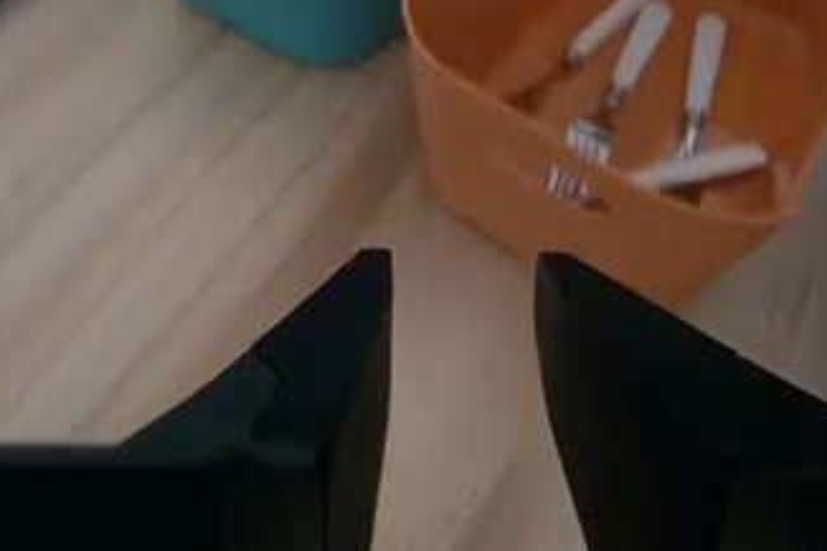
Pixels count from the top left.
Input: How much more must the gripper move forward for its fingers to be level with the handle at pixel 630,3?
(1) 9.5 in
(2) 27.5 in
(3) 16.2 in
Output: (3)
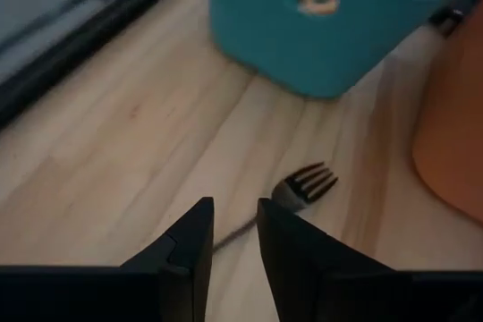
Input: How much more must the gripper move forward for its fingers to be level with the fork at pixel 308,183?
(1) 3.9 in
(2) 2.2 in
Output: (1)
